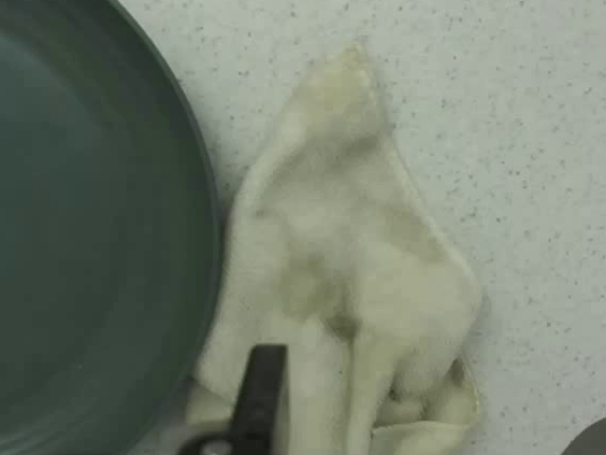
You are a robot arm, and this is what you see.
Q1. Say the depth of the spot at pixel (x=191, y=274). Measure in centimetres. Number only.
A1. 33.2

Q2. How far back from the lens is the spot at pixel (x=241, y=445)? Measure in centimetres. Number only.
A2. 11.7

Q3. Estimate how far from the lens the spot at pixel (x=580, y=47) is. Measure in centimetres. Number only.
A3. 35.5

Q4. Please report the distance between the lens and the spot at pixel (x=118, y=73). Measure in centimetres. Number only.
A4. 32.0

Q5. Guess how far the spot at pixel (x=481, y=33) is from the lens. Measure in centimetres. Number only.
A5. 34.9

Q6. is the spot at pixel (x=476, y=11) further away than 20 cm from cam
A6. yes

Q7. Give the depth of the spot at pixel (x=407, y=129) relative to the camera. Measure in centimetres. Number only.
A7. 35.3

Q8. Checking: how far is the spot at pixel (x=407, y=129) from the spot at pixel (x=580, y=47)? Measure in centimetres. Number only.
A8. 8.7

